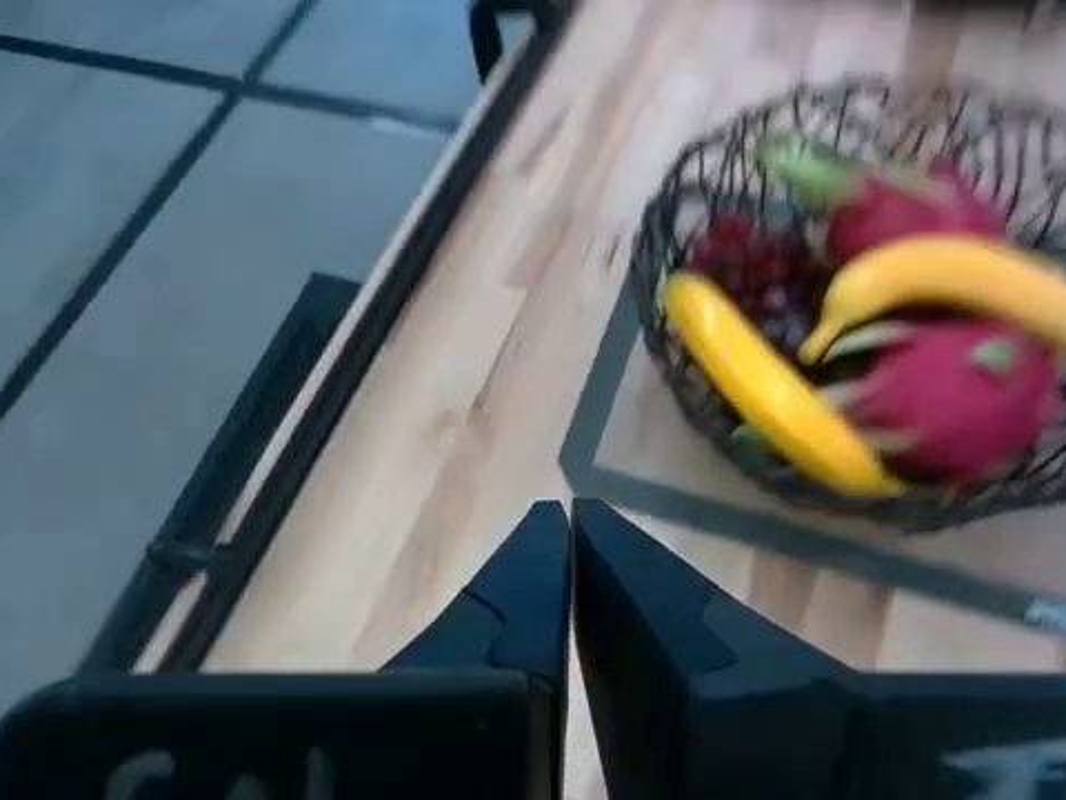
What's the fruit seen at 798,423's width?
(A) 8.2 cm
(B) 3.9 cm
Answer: B
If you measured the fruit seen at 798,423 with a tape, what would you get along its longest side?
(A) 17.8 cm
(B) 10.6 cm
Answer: A
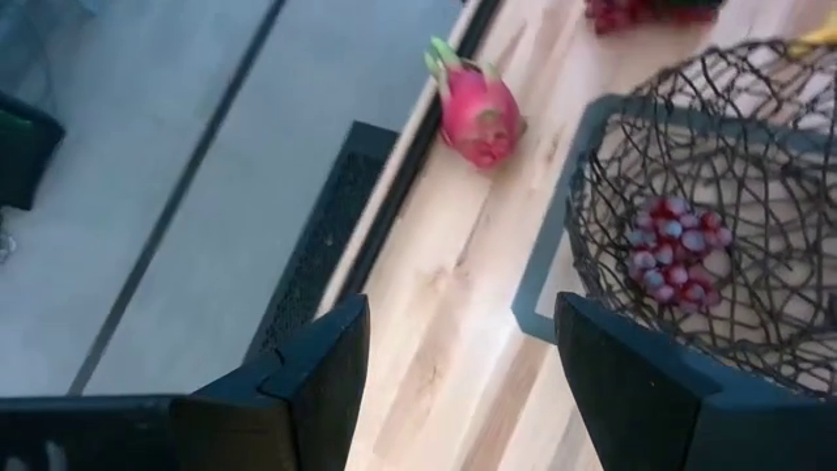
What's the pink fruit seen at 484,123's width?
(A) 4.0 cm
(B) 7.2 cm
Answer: B
